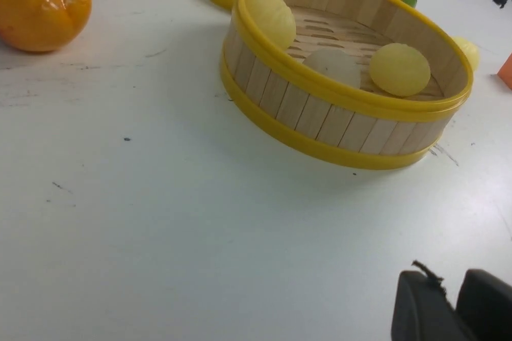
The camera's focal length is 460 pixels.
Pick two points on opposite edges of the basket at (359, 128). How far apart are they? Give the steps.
Real span: about 21.5 cm
Opposite edges: (224, 84), (471, 84)
Span in the image = 471 - 224 = 247 px
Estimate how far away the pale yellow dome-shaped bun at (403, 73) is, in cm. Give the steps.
Real span: about 5.3 cm
Opposite edges: (379, 49), (420, 90)
Span in the image = sqrt((420 - 379)^2 + (90 - 49)^2) = 58 px
Distance from the camera = focal length * real span / span in the image = 460 * 5.3 / 58 = 42.0 cm
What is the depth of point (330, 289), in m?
0.290
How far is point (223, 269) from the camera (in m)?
0.277
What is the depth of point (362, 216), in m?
0.344
